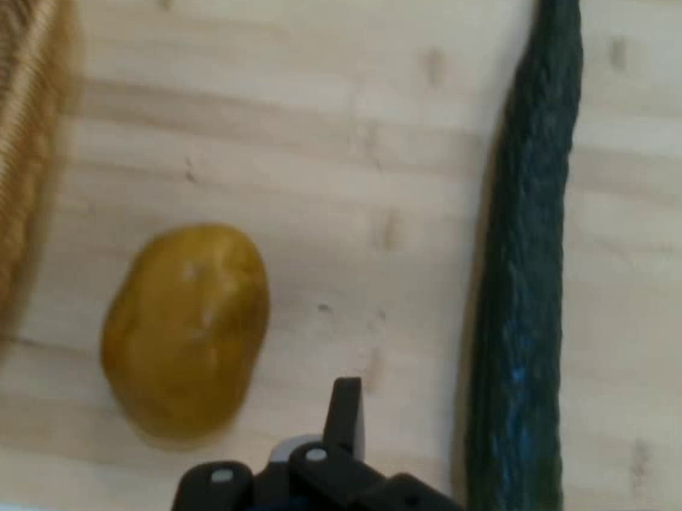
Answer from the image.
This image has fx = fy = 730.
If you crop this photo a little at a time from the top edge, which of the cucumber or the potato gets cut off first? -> the potato
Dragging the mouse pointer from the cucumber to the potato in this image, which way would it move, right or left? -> left
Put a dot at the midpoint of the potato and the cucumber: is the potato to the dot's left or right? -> left
